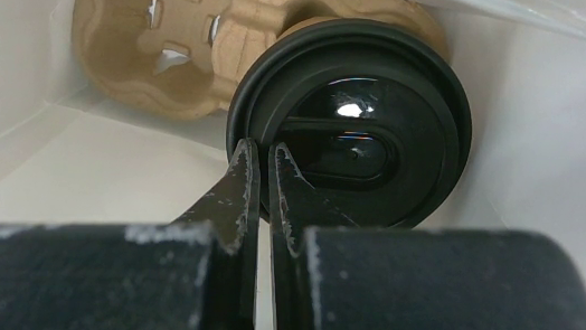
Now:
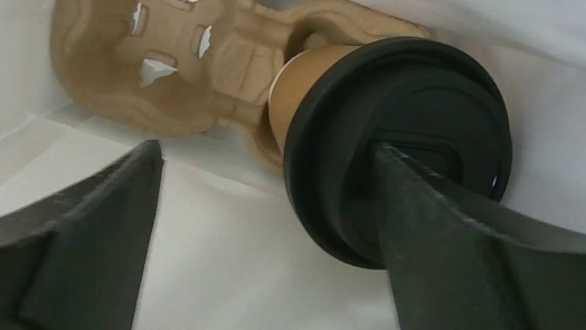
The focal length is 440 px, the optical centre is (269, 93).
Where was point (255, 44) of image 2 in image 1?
[248, 28]
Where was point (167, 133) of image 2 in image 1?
[174, 115]
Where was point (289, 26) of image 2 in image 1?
[281, 9]
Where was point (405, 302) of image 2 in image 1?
on the gripper
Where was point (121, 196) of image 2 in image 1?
on the gripper
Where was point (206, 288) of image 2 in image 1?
hidden
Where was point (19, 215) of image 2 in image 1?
on the gripper
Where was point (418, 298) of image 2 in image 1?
on the gripper
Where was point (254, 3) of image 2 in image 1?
out of view
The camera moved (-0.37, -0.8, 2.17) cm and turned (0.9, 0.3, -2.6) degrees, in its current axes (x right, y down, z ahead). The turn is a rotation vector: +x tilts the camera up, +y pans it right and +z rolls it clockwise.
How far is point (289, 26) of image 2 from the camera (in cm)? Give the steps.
Same point in image 1: (281, 9)
Lens distortion: small
With the camera's turn undone = (281, 9) rotated by (-0.9, -0.3, 2.6) degrees = (282, 17)
Parallax in y = 17 - 26 = -9 px, too small to triangulate
Estimated depth ≈ 22.8 cm
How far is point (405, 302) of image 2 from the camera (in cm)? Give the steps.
Same point in image 1: it moves with the camera, so can't triangulate
Estimated depth ≈ 11.2 cm
